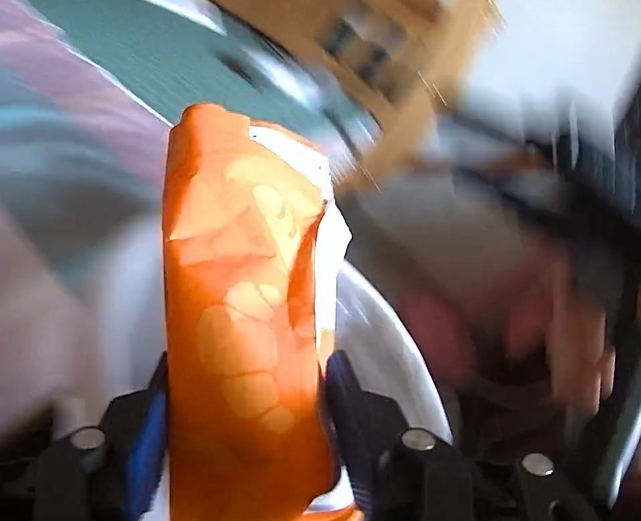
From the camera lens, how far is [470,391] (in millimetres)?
1267

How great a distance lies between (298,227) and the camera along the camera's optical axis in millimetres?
123

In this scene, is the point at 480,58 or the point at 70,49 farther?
the point at 480,58

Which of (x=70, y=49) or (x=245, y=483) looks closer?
(x=245, y=483)

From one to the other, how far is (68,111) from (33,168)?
0.125 m

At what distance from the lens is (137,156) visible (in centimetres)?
40.4

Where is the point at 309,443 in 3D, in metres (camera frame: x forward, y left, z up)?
(0.101, 0.002, -0.048)

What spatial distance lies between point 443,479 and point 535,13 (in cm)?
148.0

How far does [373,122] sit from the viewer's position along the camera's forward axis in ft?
4.143

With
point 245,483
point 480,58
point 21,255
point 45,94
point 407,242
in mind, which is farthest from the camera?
point 407,242

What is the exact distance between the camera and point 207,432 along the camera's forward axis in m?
0.094

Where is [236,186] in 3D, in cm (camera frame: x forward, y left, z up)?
(11.6, 2.4, 2.1)

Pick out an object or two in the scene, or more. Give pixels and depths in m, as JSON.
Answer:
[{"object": "round white waste bin", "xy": [391, 345], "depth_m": 0.357}, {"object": "green textured cover", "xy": [148, 23], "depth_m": 0.757}, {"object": "crumpled orange plastic wrapper", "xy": [248, 311], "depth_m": 0.103}]

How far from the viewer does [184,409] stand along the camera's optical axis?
0.312 ft

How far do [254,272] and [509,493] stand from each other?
0.083m

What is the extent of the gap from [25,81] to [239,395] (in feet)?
1.587

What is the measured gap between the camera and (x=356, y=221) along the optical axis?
5.198 feet

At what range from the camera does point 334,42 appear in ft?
4.132
